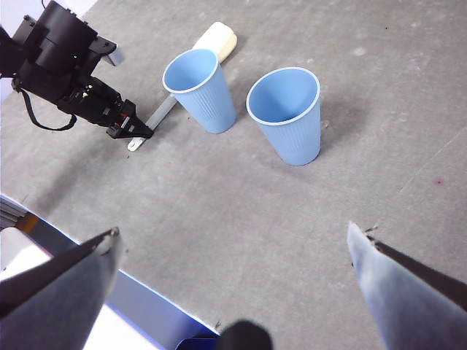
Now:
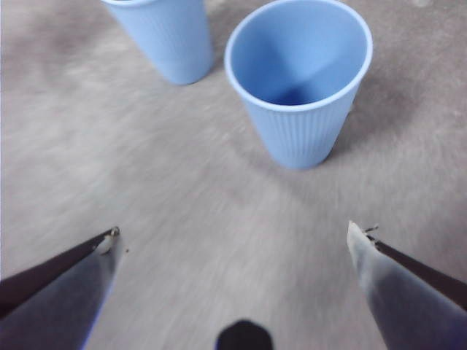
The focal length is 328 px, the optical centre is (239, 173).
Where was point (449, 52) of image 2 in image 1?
[382, 78]
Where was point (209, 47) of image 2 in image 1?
[233, 106]
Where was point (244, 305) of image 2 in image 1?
[284, 247]
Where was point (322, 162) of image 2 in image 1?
[316, 157]
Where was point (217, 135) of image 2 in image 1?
[248, 157]
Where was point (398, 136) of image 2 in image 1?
[359, 133]
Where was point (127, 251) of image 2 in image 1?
[206, 234]
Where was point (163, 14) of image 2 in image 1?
[208, 92]
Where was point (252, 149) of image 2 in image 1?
[272, 159]
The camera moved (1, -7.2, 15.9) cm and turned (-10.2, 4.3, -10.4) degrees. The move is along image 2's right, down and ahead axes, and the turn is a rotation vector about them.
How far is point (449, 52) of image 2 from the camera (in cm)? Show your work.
Same point in image 1: (382, 78)
Lens distortion: small
Without the rotation = (382, 78) rotated by (10.2, -4.3, 10.4) degrees = (382, 42)
Parallax in x = 382 - 449 = -67 px
Pixels from centre = 382 - 239 = 143 px
Depth = (focal length * move right - pixels from centre * move ahead) / parallax = (328 * 1 - 143 * 15.9) / (-67) = (328 - 2273.7) / (-67) = -1945.7 / (-67) = 29.0 cm
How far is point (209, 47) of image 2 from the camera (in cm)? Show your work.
Same point in image 1: (233, 106)
Lens distortion: small
Without the rotation = (233, 106) rotated by (10.2, -4.3, 10.4) degrees = (226, 40)
Parallax in x = 226 - 209 = 17 px
Pixels from centre = 226 - 239 = -13 px
Depth = (focal length * move right - pixels from centre * move ahead) / parallax = (328 * 1 - (-13) * 15.9) / 17 = (328 - (-206.7)) / 17 = 534.7 / 17 = 31.5 cm
